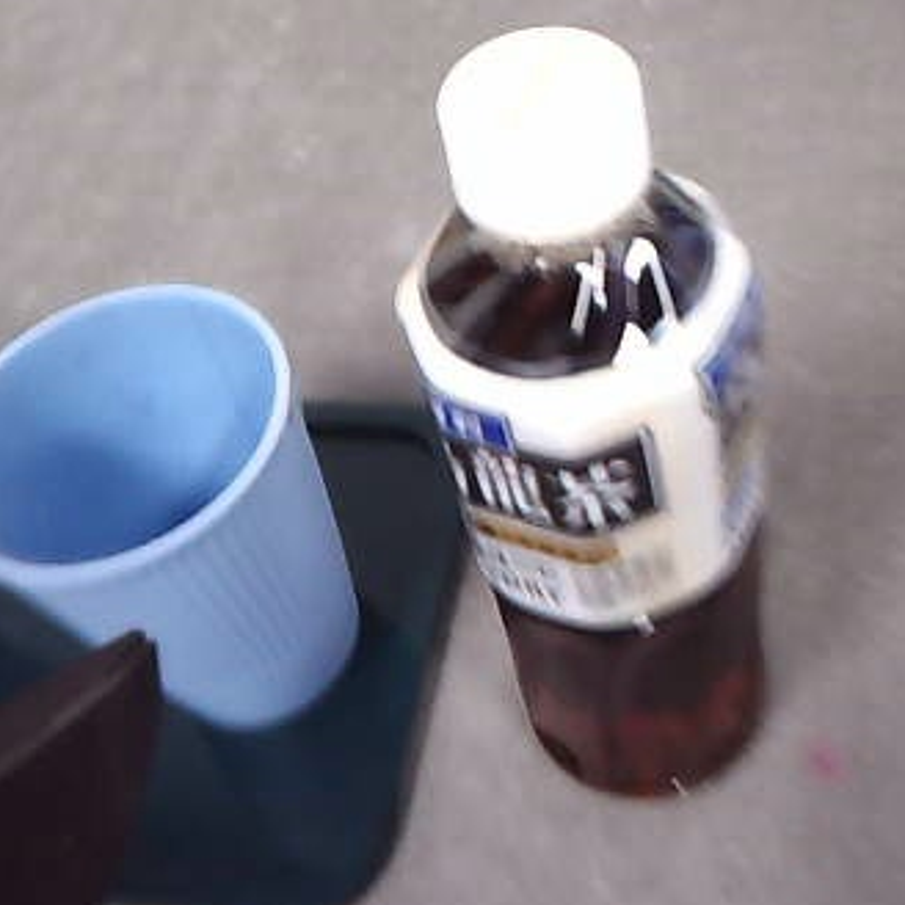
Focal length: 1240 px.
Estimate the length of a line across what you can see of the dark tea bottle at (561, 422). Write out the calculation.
Real size ≈ 5.7 cm
Opposite edges: (447, 459), (760, 360)
Size in pixels = √((760 - 447)² + (459 - 360)²) = 328 px
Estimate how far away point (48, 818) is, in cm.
10.0
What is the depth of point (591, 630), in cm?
24.8
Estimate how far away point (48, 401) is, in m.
0.311
